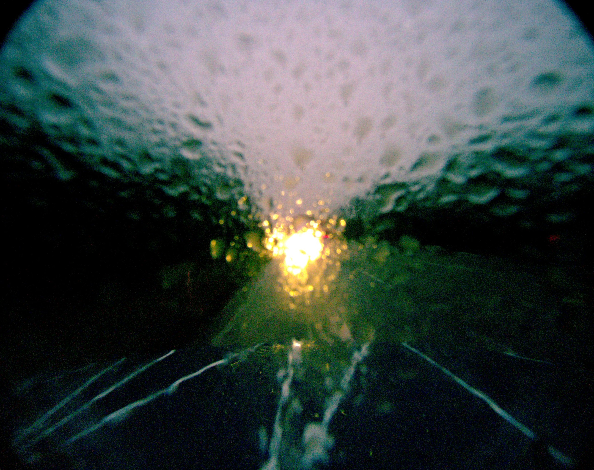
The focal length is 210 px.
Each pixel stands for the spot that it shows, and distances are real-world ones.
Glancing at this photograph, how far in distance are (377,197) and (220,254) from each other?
52.9m

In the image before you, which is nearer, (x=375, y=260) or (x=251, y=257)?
(x=375, y=260)

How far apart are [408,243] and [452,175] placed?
10.1m

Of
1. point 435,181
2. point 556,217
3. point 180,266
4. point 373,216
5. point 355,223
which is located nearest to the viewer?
point 180,266

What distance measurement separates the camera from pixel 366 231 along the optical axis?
4640cm

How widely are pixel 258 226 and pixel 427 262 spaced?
107 ft

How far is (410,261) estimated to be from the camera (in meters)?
11.2

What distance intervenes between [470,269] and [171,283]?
42.7 feet

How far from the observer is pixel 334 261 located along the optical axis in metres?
12.5

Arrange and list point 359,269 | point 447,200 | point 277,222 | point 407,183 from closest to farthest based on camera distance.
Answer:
point 277,222 → point 359,269 → point 447,200 → point 407,183

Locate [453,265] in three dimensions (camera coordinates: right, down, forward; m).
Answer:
(7.08, 1.26, 9.49)

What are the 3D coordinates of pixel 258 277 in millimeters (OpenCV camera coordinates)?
(-1615, 1636, 8461)

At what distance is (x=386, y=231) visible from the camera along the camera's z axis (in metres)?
34.6

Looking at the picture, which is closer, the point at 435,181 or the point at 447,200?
the point at 447,200

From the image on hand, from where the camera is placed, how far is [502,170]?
21078 mm

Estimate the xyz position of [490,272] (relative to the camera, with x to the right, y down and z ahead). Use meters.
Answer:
(7.21, 1.29, 7.82)

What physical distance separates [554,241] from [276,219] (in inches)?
752

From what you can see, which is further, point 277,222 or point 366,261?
point 366,261

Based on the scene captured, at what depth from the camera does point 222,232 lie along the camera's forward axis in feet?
63.8

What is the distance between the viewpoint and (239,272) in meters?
9.20

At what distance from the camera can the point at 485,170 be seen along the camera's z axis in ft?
74.9

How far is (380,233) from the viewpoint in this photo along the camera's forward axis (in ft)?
116

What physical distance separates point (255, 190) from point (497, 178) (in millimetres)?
47252
